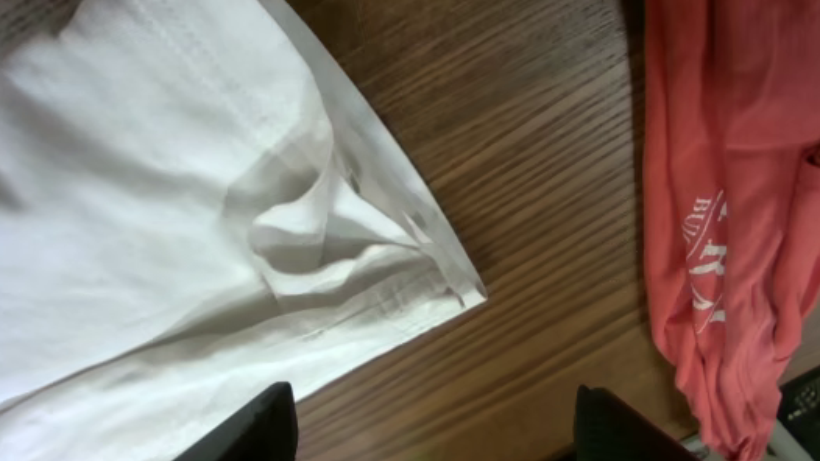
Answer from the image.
Measure the sideways offset of the white fabric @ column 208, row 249 from the jaws. [metres] Return JSON. Positive means right.
Answer:
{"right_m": -0.086}
How far past the fingertips, in the pointing direction, is the white fabric, in metres? Return JSON.
Answer:
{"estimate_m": 0.087}
